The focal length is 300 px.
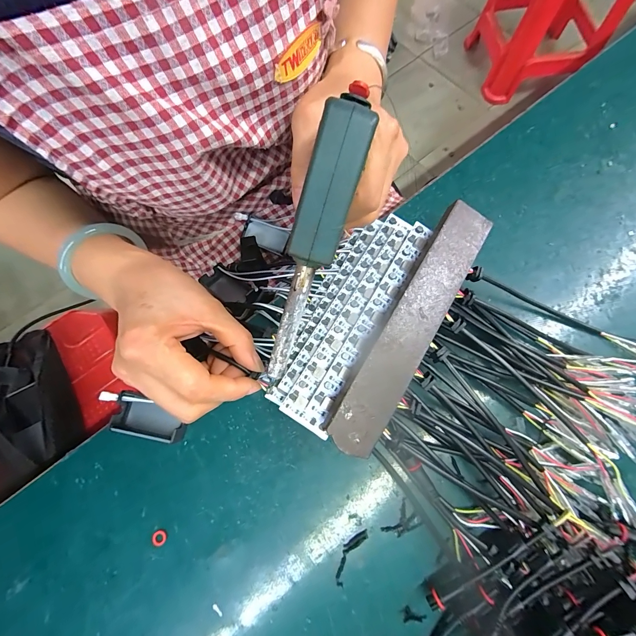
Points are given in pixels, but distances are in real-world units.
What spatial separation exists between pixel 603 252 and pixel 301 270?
282 mm

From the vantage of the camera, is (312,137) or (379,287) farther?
(379,287)

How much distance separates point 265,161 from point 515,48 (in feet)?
4.434

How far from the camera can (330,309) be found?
244 millimetres

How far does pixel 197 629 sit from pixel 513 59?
1.644 m

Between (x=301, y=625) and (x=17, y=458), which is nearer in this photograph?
(x=301, y=625)

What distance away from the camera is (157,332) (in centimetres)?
17.9

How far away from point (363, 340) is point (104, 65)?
21.4 cm

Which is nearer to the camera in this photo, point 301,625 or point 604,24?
point 301,625

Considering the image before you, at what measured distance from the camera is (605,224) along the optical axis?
276mm

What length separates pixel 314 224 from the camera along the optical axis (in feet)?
0.530

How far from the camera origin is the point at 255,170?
0.267 metres

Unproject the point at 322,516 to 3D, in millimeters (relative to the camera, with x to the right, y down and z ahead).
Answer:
(4, 145, 219)

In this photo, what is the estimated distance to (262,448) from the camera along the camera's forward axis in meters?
0.232

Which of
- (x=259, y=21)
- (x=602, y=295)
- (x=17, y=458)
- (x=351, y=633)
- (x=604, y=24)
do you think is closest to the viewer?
(x=259, y=21)

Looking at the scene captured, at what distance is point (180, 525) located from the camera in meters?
0.219

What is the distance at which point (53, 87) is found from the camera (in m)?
0.148

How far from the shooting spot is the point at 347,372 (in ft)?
0.710

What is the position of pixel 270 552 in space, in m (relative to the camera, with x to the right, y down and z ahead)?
(-0.034, 0.166, 0.213)

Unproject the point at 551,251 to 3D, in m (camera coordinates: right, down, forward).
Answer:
(0.211, -0.060, 0.271)

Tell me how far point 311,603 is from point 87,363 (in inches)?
18.89

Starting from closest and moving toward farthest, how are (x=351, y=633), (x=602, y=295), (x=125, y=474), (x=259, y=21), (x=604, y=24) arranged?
1. (x=259, y=21)
2. (x=351, y=633)
3. (x=125, y=474)
4. (x=602, y=295)
5. (x=604, y=24)

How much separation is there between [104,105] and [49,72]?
0.073 feet
